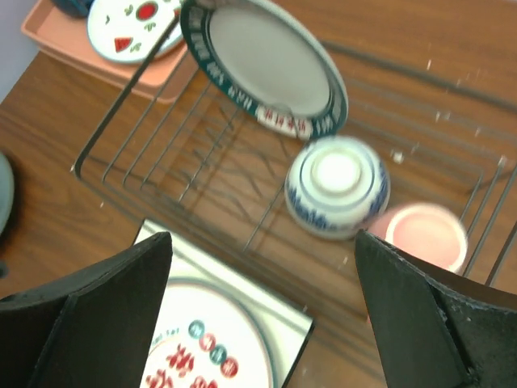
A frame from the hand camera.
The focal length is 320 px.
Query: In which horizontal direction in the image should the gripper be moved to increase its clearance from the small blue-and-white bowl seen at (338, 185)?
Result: left
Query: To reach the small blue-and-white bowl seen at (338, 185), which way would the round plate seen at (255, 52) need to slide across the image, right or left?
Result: right
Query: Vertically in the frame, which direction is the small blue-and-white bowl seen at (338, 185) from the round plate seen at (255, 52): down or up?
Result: down
